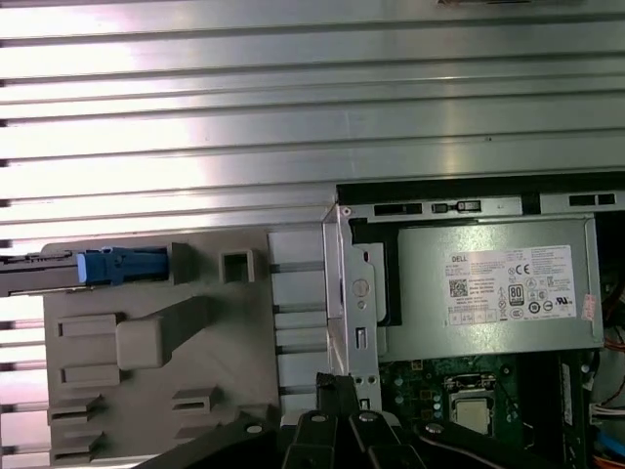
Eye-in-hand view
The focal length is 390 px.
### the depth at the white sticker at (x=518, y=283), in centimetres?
22.4 centimetres

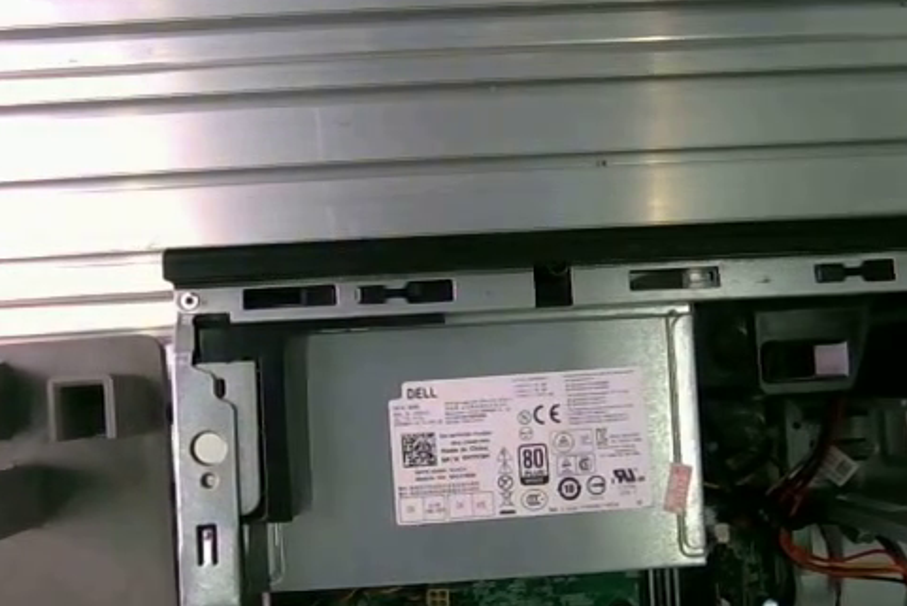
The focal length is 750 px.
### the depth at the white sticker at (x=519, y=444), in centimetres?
22.3 centimetres

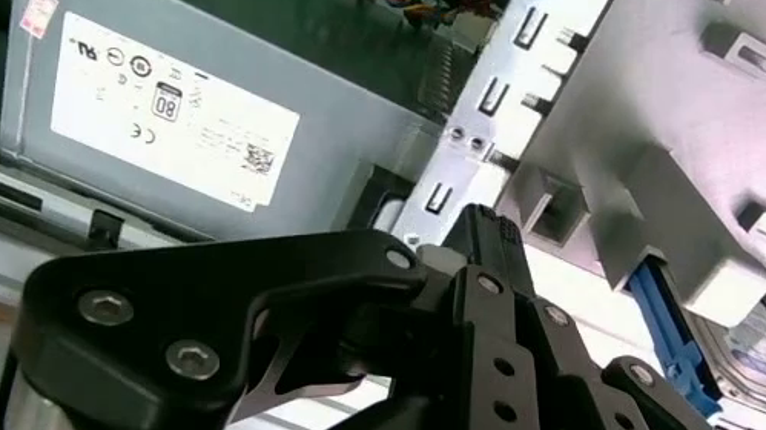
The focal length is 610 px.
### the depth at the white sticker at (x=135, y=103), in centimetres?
20.2 centimetres

